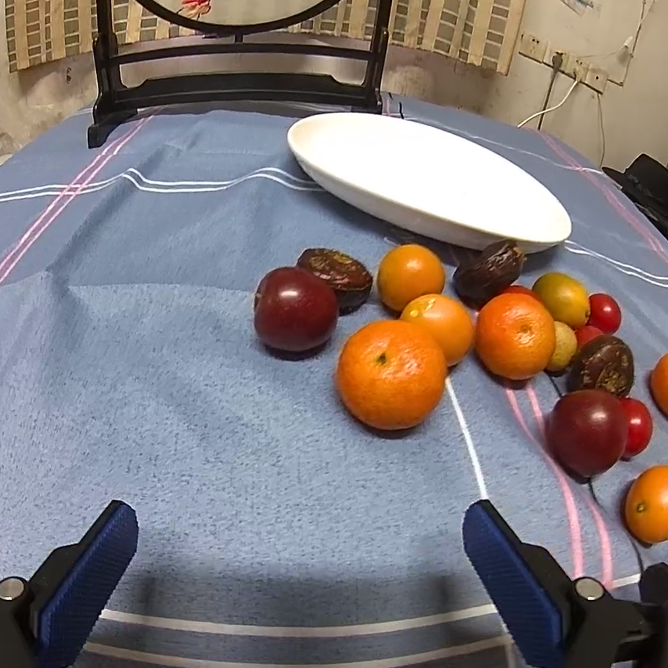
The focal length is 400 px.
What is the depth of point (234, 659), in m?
0.107
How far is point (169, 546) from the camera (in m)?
0.128
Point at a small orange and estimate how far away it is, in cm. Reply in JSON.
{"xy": [389, 378], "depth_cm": 14.2}
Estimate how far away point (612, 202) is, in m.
0.397
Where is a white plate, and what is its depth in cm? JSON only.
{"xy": [415, 176], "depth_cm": 32.2}
